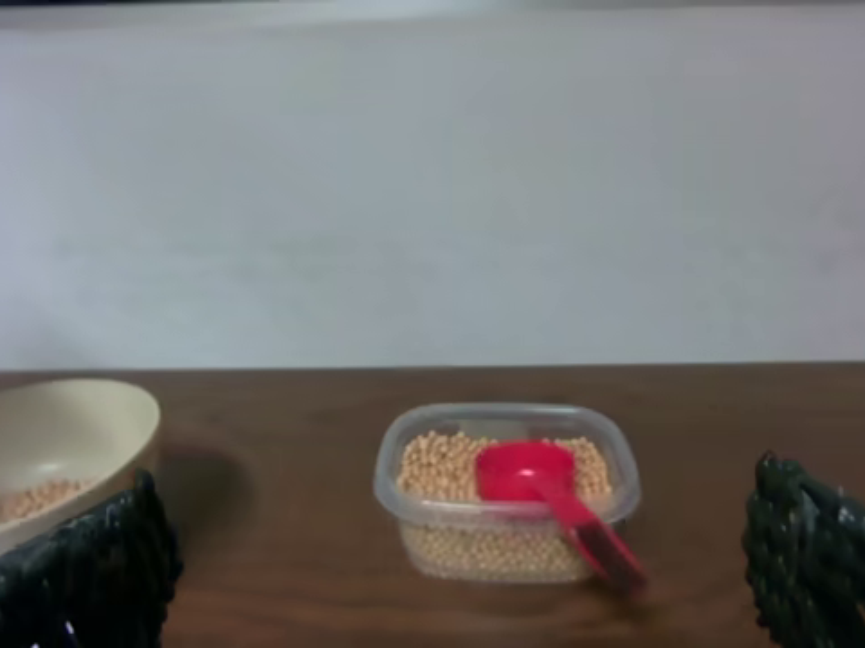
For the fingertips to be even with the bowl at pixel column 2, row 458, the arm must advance twenty-four centimetres.
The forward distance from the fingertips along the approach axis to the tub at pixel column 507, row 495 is twenty centimetres.
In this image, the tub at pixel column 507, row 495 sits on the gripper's right.
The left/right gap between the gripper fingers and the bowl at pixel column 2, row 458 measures thirty centimetres left.
